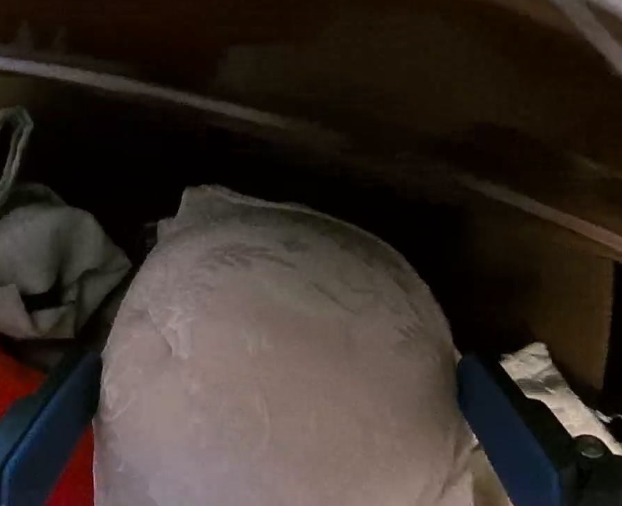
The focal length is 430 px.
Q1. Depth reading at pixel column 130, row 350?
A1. approximately 0.095 m

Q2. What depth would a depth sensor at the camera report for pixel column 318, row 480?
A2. approximately 0.084 m

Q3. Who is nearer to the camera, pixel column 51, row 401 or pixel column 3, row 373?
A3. pixel column 51, row 401

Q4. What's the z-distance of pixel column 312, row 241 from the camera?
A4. approximately 0.110 m

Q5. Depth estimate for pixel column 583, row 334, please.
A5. approximately 0.172 m

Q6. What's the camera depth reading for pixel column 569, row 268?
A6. approximately 0.184 m

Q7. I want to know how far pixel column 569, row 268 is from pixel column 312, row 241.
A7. approximately 0.147 m

